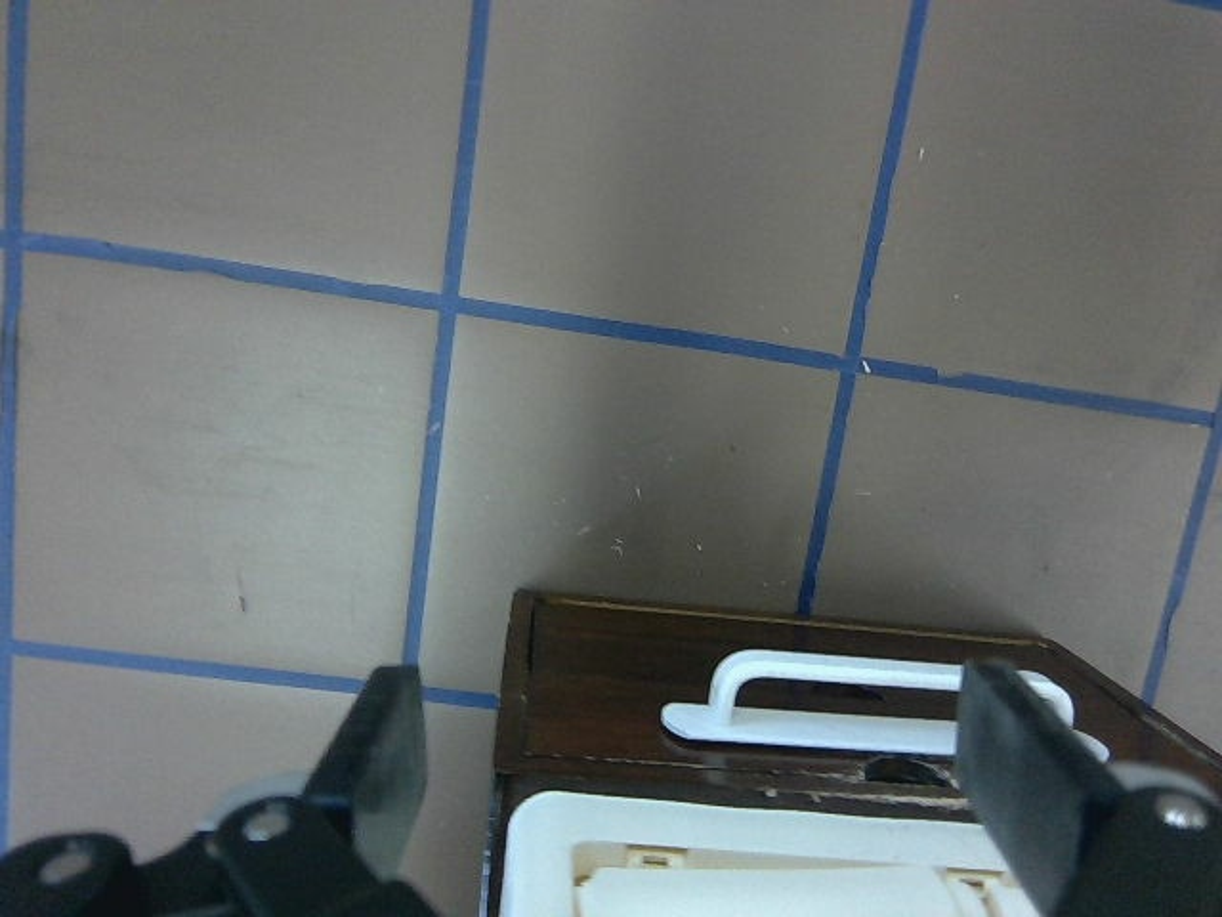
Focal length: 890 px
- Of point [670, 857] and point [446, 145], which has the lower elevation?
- Point [446, 145].
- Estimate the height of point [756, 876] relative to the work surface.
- Approx. 9.4 in.
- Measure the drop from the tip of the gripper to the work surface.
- Approx. 14.8 in.
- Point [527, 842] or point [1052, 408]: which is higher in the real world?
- Point [527, 842].
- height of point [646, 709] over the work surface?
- Approx. 5.7 in.
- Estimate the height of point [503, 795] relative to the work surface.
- Approx. 8.0 in.
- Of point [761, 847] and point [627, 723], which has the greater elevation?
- Point [761, 847].
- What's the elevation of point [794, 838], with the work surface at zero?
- Approx. 9.0 in.
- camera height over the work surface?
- Approx. 20.7 in.
